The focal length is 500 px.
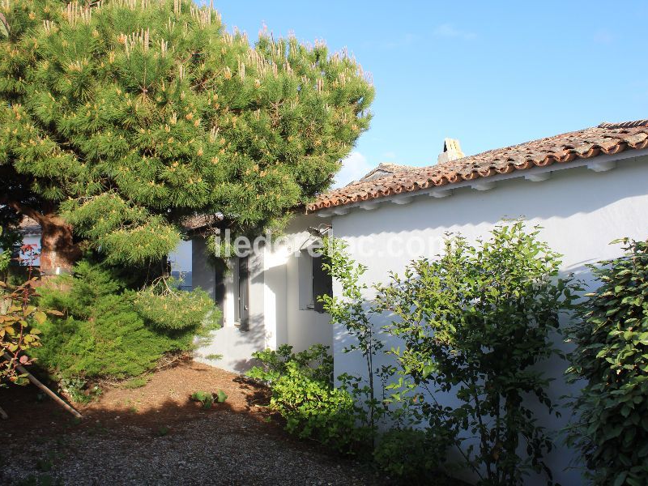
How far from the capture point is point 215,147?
693 cm

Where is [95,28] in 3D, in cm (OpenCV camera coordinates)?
(-295, -278, 662)

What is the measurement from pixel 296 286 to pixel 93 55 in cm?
546

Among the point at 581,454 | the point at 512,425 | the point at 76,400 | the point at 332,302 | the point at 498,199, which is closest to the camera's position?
the point at 581,454

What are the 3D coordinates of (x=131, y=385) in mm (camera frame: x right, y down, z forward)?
(-3484, 2594, 9236)

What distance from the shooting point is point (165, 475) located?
593cm

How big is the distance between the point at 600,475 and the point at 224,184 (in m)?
5.74

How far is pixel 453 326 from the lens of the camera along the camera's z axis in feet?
16.7

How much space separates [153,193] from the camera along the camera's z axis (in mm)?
6772

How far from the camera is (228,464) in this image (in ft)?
20.9

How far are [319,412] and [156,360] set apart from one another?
13.8 feet

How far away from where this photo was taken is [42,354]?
801 centimetres

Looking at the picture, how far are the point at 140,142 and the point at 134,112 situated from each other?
0.36 metres

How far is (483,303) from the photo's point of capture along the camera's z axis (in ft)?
16.9

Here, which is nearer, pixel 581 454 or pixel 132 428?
pixel 581 454

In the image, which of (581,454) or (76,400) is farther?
(76,400)

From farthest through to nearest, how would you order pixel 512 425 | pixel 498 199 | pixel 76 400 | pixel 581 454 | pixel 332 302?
pixel 76 400 > pixel 332 302 > pixel 498 199 > pixel 512 425 > pixel 581 454

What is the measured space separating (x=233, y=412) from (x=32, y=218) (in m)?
5.05

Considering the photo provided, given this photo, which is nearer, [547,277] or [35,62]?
[547,277]

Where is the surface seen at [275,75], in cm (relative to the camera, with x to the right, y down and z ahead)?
(-74, -259, 784)

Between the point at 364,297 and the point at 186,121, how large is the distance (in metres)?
3.45

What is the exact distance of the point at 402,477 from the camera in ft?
18.6

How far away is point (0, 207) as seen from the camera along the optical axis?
32.4ft
